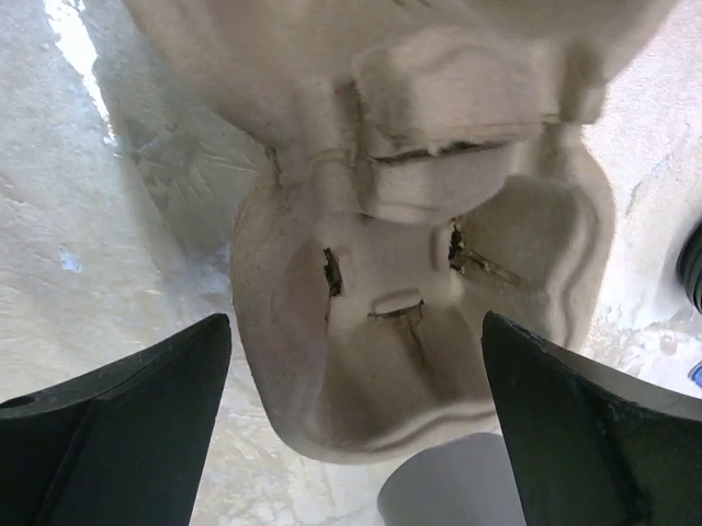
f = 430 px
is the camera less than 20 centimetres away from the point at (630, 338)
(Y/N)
N.
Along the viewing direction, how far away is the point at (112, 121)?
13.1 centimetres.
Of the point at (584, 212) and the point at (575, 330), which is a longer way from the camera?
The point at (575, 330).
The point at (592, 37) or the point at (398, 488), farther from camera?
The point at (398, 488).
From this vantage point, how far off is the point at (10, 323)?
15.7 centimetres.
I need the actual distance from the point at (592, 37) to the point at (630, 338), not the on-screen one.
24.8 centimetres.
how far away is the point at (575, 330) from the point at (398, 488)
19.0 centimetres.
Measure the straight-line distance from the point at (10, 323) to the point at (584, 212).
19.5 centimetres.
